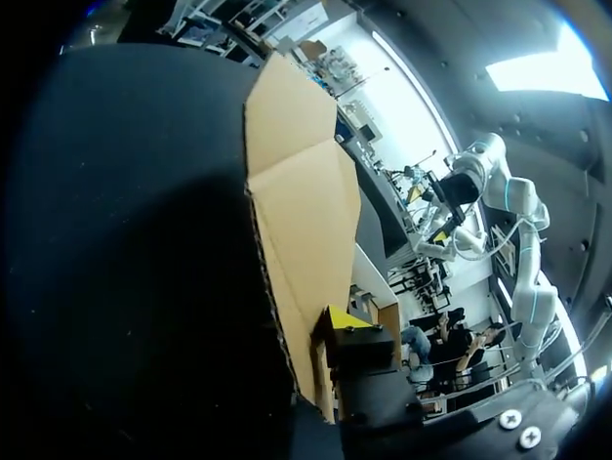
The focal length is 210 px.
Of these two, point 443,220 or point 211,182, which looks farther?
point 443,220

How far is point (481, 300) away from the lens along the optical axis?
404.5 cm

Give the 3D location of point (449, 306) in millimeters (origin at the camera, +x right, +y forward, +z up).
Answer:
(4019, 4466, -2131)

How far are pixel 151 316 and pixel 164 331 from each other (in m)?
0.011

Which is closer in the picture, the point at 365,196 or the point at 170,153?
the point at 170,153

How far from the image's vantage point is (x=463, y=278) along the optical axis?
4.301m

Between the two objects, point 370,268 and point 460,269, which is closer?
point 370,268

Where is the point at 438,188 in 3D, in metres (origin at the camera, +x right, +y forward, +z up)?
(0.290, 0.378, 0.093)

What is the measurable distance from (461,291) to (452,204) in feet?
19.757

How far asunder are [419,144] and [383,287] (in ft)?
15.569

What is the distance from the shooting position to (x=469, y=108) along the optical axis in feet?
8.845

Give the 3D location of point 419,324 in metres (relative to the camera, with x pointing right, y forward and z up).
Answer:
(1.753, 2.607, -1.474)

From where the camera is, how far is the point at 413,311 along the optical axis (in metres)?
3.470

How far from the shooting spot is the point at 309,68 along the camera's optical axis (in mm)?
3375

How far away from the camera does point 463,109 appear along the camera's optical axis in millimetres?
2838

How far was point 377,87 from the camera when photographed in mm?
3509

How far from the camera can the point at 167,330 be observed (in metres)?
0.090

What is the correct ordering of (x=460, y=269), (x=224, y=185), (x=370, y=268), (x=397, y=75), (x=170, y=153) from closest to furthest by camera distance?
(x=170, y=153)
(x=224, y=185)
(x=370, y=268)
(x=397, y=75)
(x=460, y=269)

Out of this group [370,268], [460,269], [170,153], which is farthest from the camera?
[460,269]

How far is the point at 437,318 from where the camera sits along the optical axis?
2.391 m

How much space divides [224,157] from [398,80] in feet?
16.275

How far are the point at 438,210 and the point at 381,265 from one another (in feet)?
3.847

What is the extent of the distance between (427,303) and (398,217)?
4.258m
